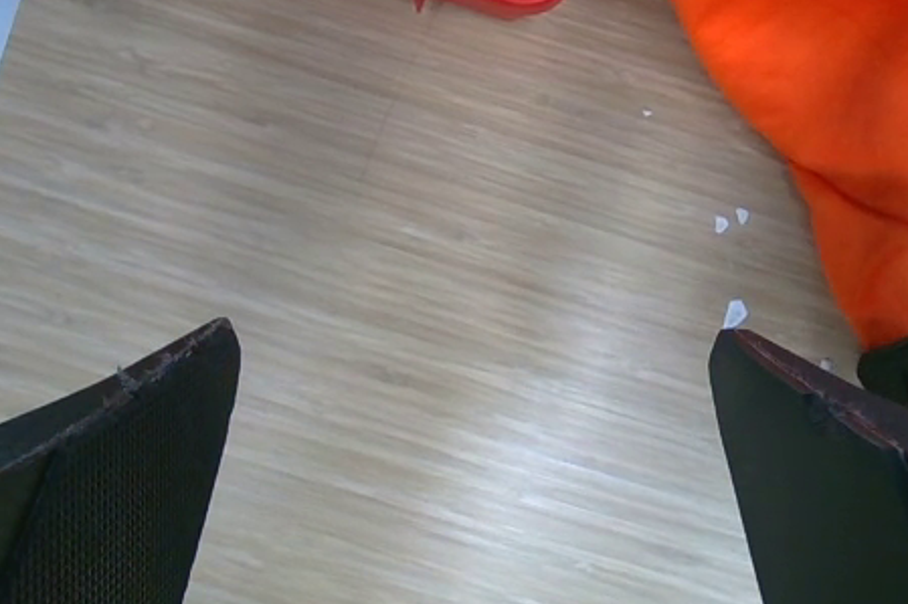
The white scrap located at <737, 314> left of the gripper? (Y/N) N.
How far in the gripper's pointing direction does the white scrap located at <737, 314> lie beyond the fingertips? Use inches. 4.8 in.
